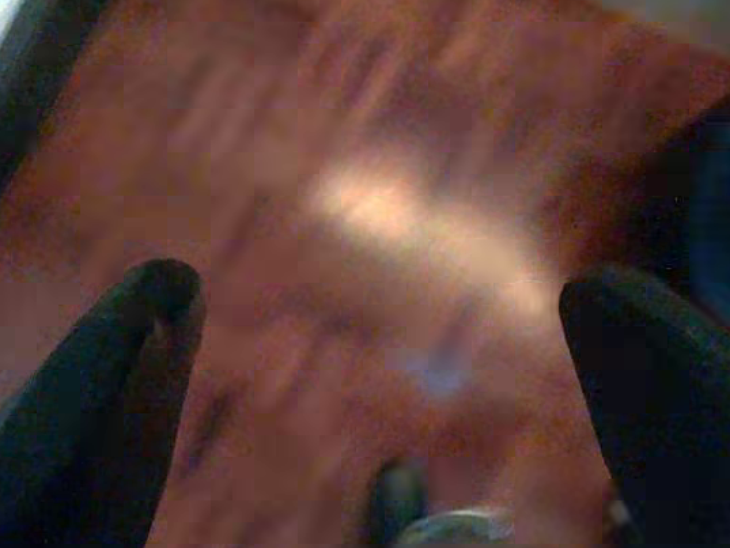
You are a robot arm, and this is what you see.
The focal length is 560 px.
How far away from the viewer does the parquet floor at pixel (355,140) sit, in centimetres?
It's 66.5 cm away.
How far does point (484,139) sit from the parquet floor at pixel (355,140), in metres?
The distance is about 0.159 m.
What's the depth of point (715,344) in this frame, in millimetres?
Point (715,344) sits about 72 mm away.
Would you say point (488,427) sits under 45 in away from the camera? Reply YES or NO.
YES
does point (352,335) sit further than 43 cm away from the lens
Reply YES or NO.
YES
